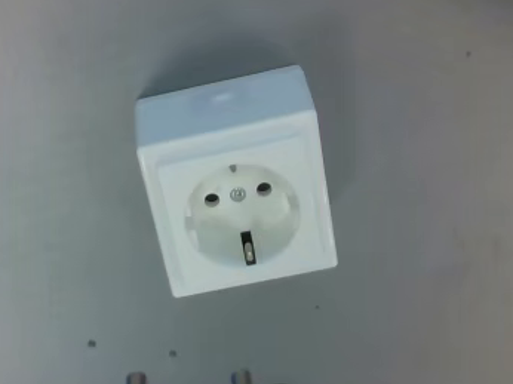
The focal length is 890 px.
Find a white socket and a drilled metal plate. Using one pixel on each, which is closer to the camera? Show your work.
White socket: pixel (230, 149), depth: about 29.4 cm
Drilled metal plate: pixel (481, 110), depth: about 34.3 cm
Depths: 29.4 < 34.3
Closer: white socket
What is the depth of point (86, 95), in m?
0.34
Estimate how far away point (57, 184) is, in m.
0.35
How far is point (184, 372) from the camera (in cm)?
40.0
